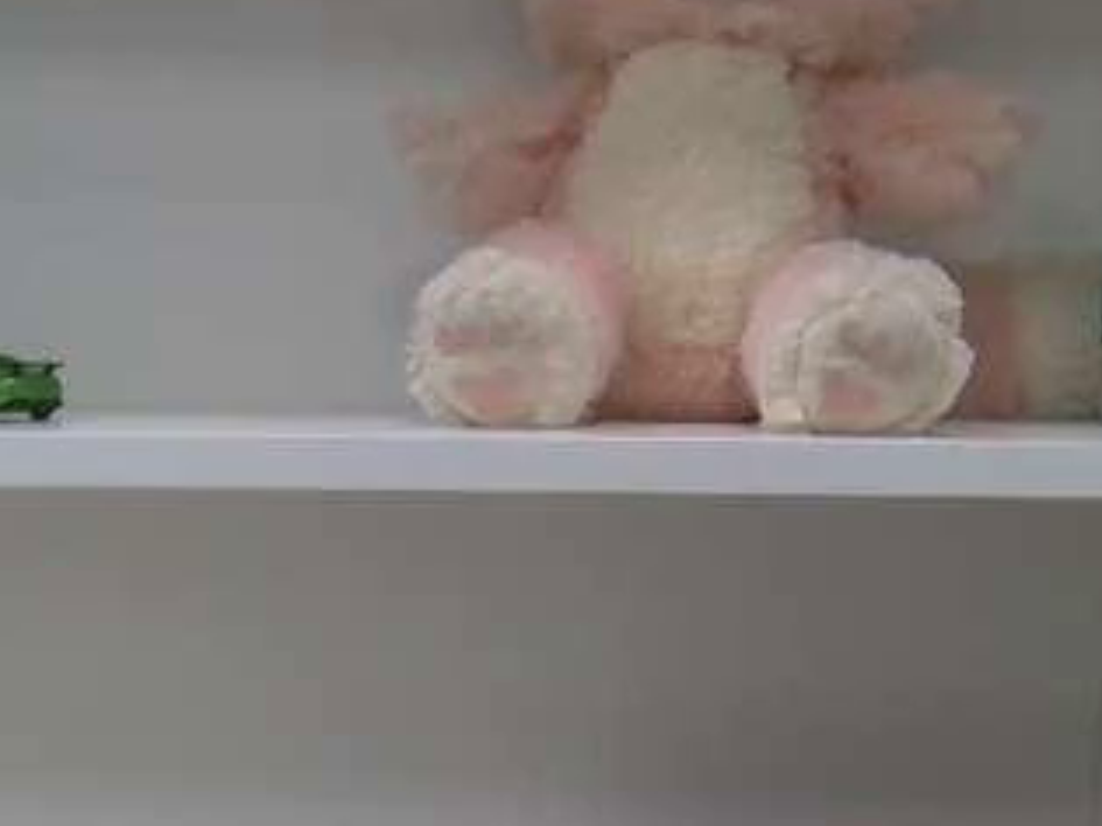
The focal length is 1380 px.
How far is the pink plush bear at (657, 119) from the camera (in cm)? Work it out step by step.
Actual size ≈ 23.1 cm
Opposite edges: (435, 115), (1019, 127)
Size in the image = sqrt((1019 - 435)^2 + (127 - 115)^2) = 584 px
Distance = focal length * actual size / size in the image = 1380 * 23.1 / 584 = 54.6 cm
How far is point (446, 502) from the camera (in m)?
0.686
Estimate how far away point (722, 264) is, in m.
0.523
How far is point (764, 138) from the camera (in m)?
0.537
